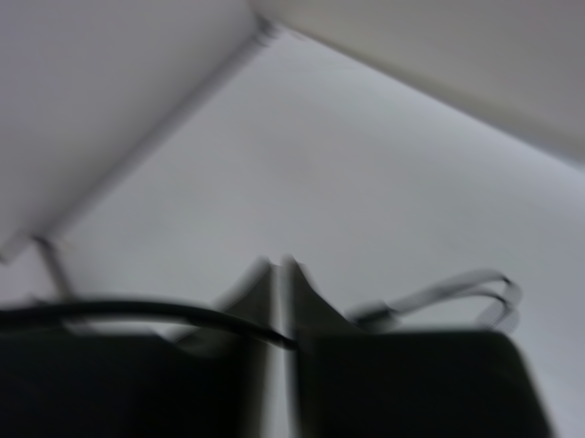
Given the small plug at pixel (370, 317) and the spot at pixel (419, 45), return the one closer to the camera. small plug at pixel (370, 317)
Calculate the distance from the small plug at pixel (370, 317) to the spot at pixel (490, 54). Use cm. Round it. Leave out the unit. 39
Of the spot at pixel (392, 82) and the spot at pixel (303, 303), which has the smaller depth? spot at pixel (303, 303)
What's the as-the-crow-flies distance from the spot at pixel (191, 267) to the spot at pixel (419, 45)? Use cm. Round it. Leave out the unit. 51
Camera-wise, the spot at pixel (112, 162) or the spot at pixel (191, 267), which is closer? spot at pixel (191, 267)
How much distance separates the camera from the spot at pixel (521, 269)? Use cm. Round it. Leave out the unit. 45
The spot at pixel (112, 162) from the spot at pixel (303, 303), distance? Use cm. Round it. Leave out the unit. 87
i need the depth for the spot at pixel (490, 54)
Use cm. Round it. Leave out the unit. 48
